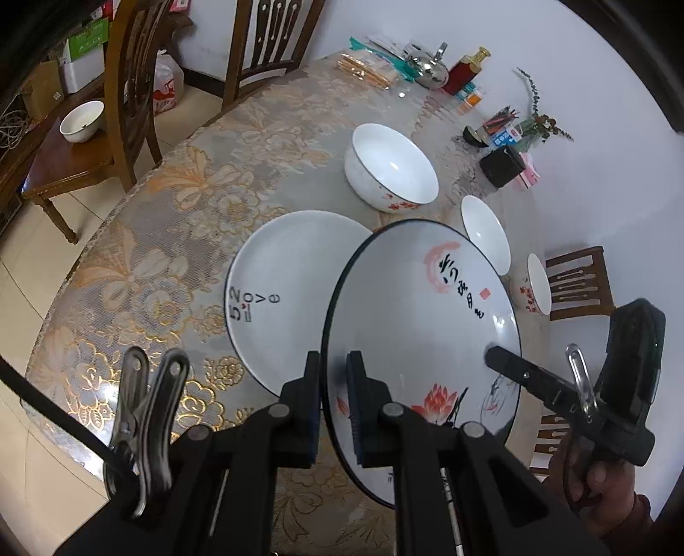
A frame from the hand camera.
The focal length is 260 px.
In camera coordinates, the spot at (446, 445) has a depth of 66 mm.
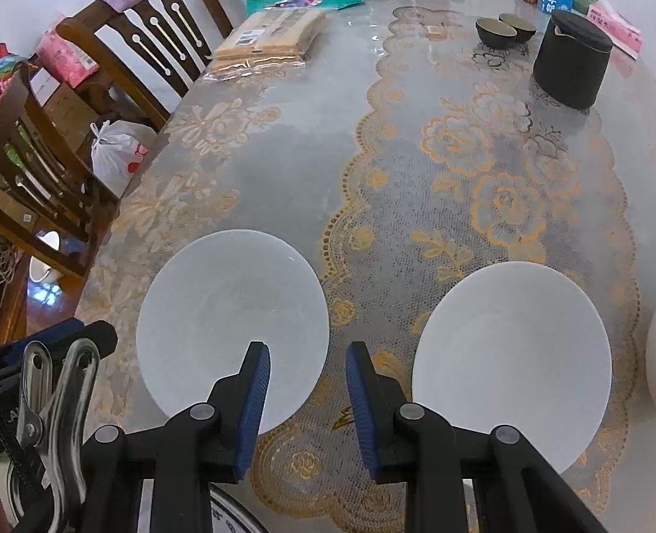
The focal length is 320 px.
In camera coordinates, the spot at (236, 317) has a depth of 228 mm.
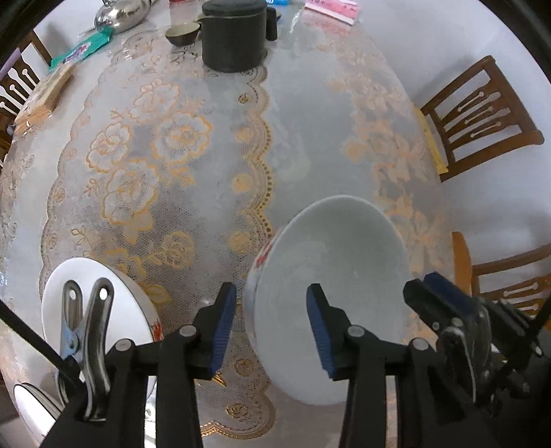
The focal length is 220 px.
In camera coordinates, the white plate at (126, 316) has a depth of 113 mm.
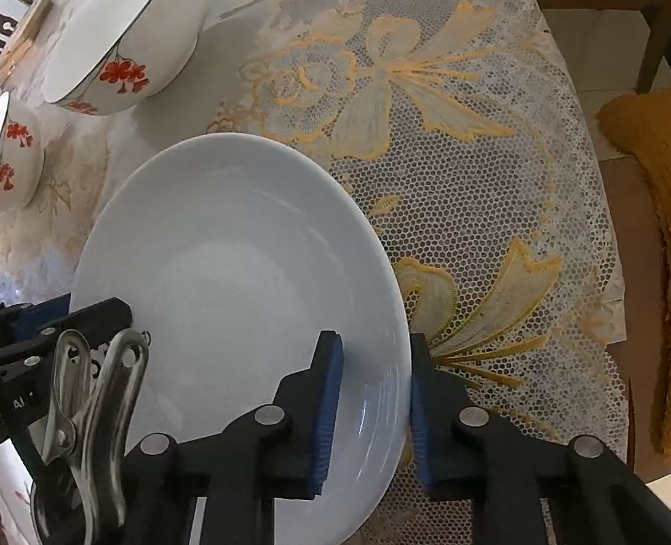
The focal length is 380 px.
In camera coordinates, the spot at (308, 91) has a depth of 160 mm.
